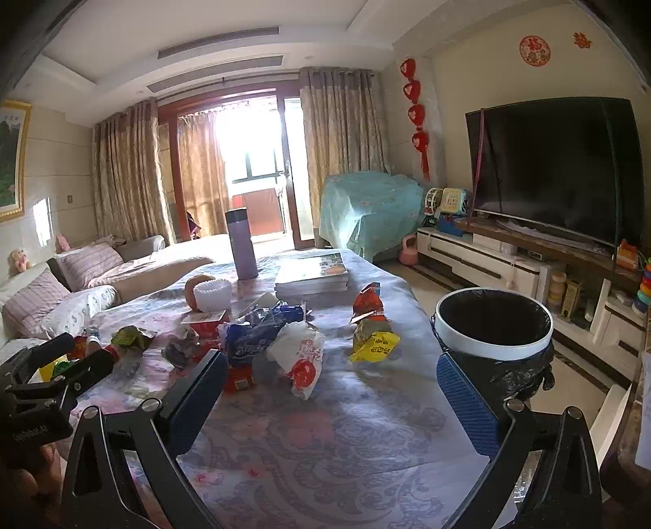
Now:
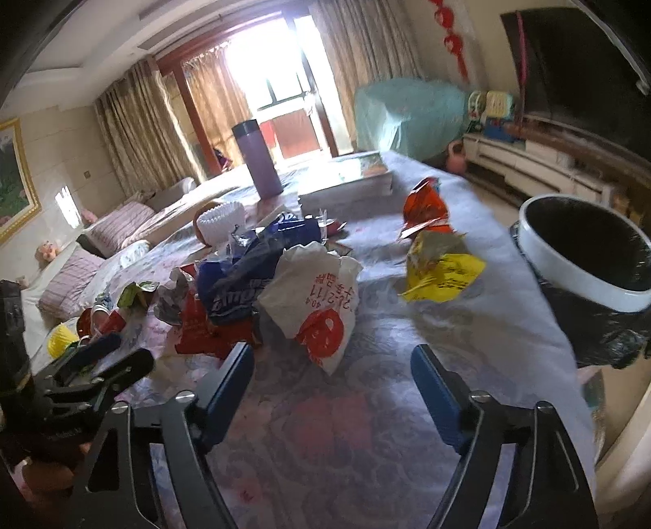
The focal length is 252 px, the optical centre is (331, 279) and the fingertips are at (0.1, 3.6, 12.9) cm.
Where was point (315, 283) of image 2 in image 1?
[302, 344]
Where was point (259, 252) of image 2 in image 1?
[269, 323]
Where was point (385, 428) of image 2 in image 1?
[341, 427]
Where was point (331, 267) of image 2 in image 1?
[310, 336]
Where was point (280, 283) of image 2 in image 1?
[281, 342]
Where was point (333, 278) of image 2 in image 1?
[311, 342]
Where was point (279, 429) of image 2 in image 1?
[275, 430]
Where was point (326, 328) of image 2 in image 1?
[305, 370]
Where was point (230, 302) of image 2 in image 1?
[245, 351]
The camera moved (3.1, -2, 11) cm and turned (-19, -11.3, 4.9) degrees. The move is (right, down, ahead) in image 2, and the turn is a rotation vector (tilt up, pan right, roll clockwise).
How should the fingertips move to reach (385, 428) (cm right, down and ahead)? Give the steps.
Match in image 1: (341, 427)
Lens distortion: large, but it mostly cancels out here
Corrected for the turn = (341, 427) rotated by (19, 11.3, -4.9) degrees = (396, 329)
Parallax in y = 329 − 428 = -99 px
Pixels from centre = 329 − 279 = 50 px
Depth = (focal length × move down − pixels from centre × move ahead) ÷ parallax = (252 × (-2) − 50 × 11) ÷ (-99) = (-504 − 550) ÷ (-99) = -1054 ÷ (-99) = 10.6 cm
Right of the camera ≈ 2.7 cm
Down from the camera ≈ 7.3 cm
From the fingertips = (right, down, depth) − fingertips = (2.7, 7.3, 10.6) − (0.1, 3.6, 12.9) = (2.6, 3.7, -2.3) cm
Between the fingers? no
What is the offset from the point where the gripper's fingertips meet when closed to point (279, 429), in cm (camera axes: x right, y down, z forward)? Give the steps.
Match in image 1: (275, 430)
Lens distortion: too large to triangulate
Depth ≈ 13.0 cm
Right of the camera ≈ -3.1 cm
Down from the camera ≈ 9.0 cm
From the fingertips = (right, down, depth) − fingertips = (-3.1, 9.0, 13.0) − (0.1, 3.6, 12.9) = (-3.2, 5.4, 0.1) cm
Between the fingers? no
